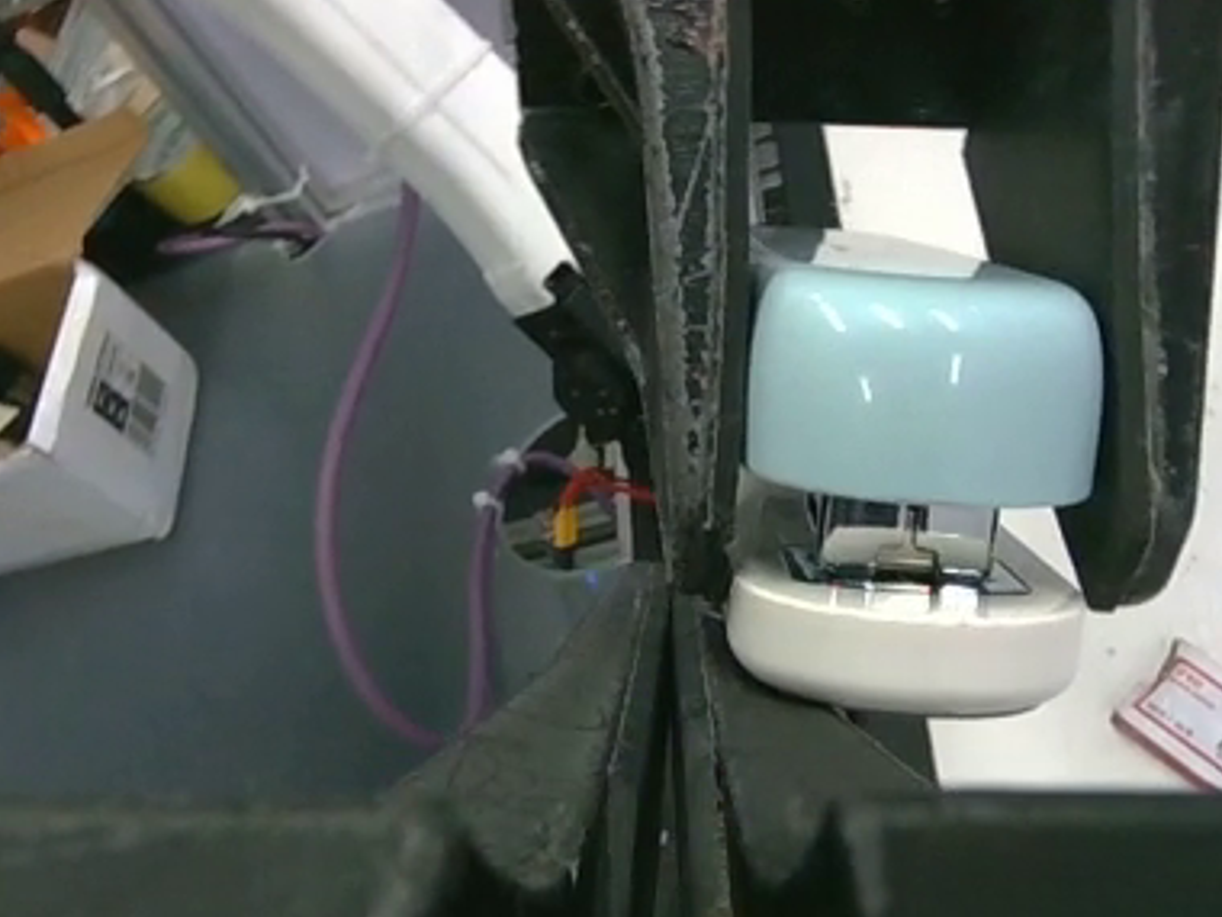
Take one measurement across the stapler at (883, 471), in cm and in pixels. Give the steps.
True size: about 2.7 cm
Edges: (748, 462), (1091, 487)
Apparent size = sqrt((1091 - 748)^2 + (487 - 462)^2) = 344 px
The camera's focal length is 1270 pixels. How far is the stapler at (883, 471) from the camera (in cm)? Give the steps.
Depth = focal length * true size / apparent size = 1270 * 2.7 / 344 = 10.0 cm
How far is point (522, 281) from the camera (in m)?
0.483
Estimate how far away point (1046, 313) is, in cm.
9.6
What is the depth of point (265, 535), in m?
0.680
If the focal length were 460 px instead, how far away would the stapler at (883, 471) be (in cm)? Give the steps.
Depth = focal length * true size / apparent size = 460 * 2.7 / 344 = 3.6 cm
